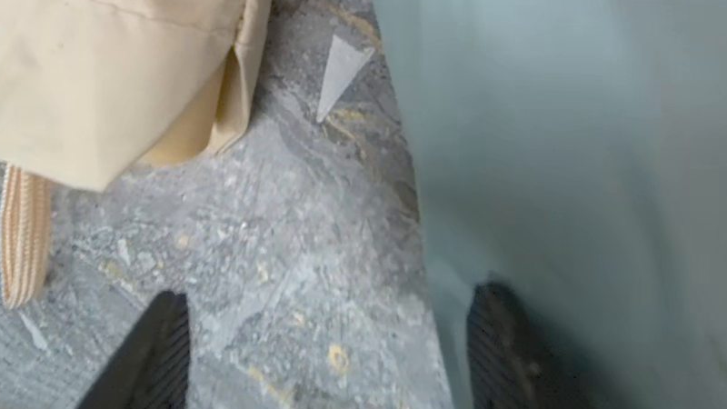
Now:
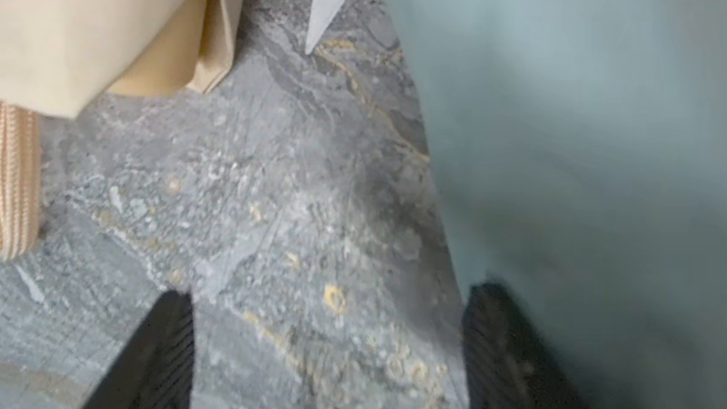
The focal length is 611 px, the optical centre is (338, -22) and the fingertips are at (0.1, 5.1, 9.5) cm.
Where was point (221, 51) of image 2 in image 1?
[235, 117]
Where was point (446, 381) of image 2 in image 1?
out of view
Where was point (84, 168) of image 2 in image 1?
[92, 220]
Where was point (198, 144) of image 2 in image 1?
[208, 203]
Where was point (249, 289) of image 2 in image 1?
[254, 345]
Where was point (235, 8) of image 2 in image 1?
[252, 78]
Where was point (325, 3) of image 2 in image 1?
[337, 74]
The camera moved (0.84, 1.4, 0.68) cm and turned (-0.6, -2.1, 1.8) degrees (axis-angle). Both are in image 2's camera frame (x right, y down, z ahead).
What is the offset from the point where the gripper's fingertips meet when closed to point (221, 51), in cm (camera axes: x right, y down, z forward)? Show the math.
Match in image 1: (235, 117)
Lens distortion: small, but non-square pixels can throw off triangulation
Depth by eye: about 12.9 cm
Right of the camera = (x - centre x) * depth / focal length = (221 - 338) * 12.9 / 611 = -2.5 cm
Down from the camera = (y - centre y) * depth / focal length = (51 - (-22)) * 12.9 / 611 = 1.5 cm
Offset = (right, down, depth) - fingertips = (-2.5, 1.5, 12.9) - (0.1, 5.1, 9.5) = (-2.6, -3.6, 3.4) cm
Between the fingers? no
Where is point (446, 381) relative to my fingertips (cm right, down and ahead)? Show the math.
Match in image 1: out of view, so can't triangulate
Depth by eye: about 12.2 cm
Right of the camera: about 2.2 cm
Down from the camera: about 7.5 cm
Offset = (right, down, depth) - fingertips = (2.2, 7.5, 12.2) - (0.1, 5.1, 9.5) = (2.1, 2.4, 2.7) cm
Between the fingers? no
